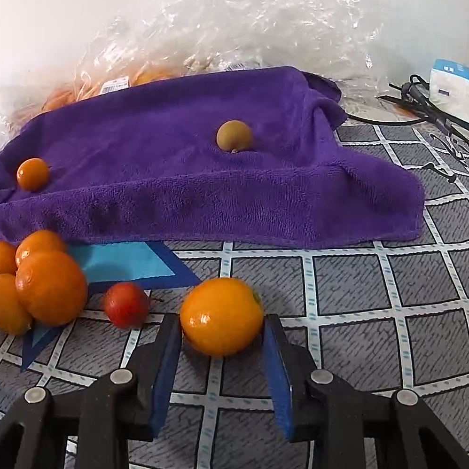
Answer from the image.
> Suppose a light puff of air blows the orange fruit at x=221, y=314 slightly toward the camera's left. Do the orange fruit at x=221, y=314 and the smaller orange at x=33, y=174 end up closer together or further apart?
closer together
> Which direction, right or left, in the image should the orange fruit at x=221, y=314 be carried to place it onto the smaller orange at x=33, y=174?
left
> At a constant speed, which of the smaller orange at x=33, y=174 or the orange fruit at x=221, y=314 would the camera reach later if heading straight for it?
the smaller orange
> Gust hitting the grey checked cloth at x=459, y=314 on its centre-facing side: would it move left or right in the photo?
right
